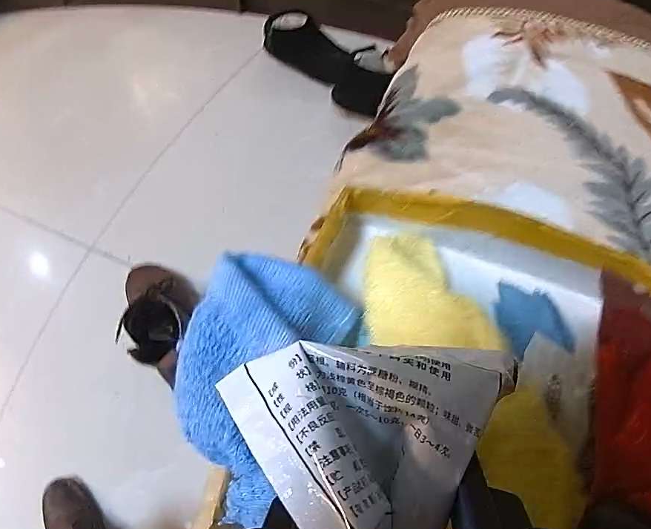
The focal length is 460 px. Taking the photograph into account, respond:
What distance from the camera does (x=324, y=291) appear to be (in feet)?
0.658

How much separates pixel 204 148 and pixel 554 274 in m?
0.789

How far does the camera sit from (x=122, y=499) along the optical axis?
0.552 meters

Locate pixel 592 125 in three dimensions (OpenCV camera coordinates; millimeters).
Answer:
(200, -116, 299)

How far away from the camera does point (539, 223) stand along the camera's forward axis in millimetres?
203

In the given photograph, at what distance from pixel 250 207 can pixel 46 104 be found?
75.6 centimetres

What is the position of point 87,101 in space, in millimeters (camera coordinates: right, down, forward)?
(-614, -431, 1002)

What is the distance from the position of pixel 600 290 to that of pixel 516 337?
7.3 centimetres

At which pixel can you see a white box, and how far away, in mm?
(491, 222), 214 mm

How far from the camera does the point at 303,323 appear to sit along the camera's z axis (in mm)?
186

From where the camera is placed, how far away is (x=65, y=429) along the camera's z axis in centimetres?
60.2

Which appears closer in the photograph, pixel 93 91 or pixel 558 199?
pixel 558 199

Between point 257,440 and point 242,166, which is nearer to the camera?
point 257,440

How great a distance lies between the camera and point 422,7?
48.0cm

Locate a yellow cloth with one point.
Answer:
(417, 297)

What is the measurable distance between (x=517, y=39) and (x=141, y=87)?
927 mm

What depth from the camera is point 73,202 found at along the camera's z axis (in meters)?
0.828

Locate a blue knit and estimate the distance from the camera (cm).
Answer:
(247, 334), 16.9 cm

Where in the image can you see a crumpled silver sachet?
(362, 438)

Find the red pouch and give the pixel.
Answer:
(646,415)

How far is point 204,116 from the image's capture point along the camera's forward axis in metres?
0.930

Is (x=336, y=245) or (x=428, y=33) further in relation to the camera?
(x=428, y=33)

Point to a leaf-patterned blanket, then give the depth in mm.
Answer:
(602, 96), 319 mm
